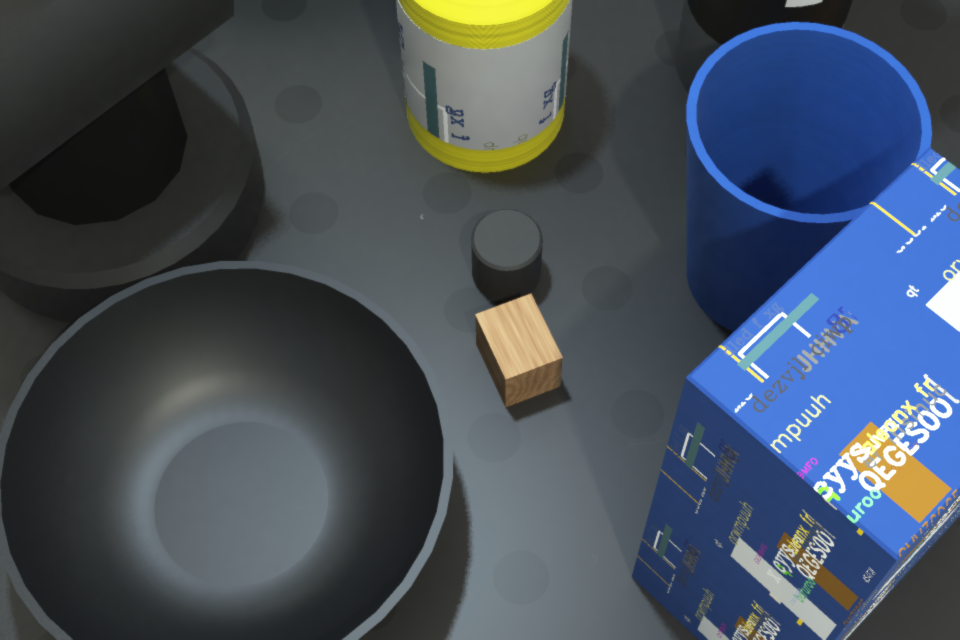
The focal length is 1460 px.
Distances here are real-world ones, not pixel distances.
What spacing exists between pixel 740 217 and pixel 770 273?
33 millimetres

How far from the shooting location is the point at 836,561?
0.345 metres

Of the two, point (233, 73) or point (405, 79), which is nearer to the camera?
point (405, 79)

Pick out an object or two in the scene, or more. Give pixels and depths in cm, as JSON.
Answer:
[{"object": "bowl", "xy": [224, 462], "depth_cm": 49.4}, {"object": "block", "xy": [518, 350], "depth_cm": 49.1}]

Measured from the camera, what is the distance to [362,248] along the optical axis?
21.12 inches

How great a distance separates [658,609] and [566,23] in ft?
0.658

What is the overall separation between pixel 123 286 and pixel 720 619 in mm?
226

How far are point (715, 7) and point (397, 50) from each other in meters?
0.132

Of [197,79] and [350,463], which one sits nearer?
[350,463]

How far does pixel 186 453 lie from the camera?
49.5 cm

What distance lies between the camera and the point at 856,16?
584mm

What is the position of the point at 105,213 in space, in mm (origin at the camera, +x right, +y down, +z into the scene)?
(-128, -36, 497)

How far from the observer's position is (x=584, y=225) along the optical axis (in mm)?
540

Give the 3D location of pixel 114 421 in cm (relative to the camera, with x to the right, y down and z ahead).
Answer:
(-12.3, 3.4, 49.1)

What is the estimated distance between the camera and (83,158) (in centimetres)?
46.8

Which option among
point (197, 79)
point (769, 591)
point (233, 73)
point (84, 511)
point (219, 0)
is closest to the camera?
point (769, 591)

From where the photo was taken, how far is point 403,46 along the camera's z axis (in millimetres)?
515

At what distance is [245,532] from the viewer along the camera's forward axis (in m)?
0.482
